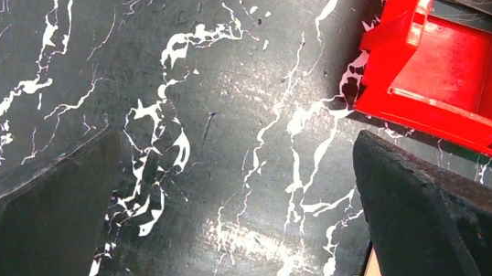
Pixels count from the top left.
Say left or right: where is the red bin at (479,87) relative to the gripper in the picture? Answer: Right.
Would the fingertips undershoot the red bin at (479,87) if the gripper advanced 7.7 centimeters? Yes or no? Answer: Yes.
